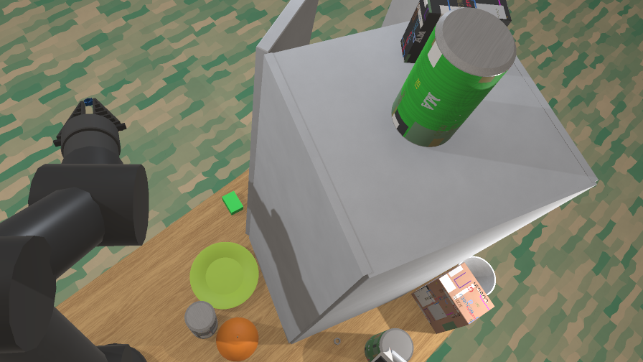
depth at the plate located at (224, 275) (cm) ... 99.5
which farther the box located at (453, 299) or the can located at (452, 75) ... box
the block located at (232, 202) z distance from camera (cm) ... 104.7
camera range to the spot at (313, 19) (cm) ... 58.5
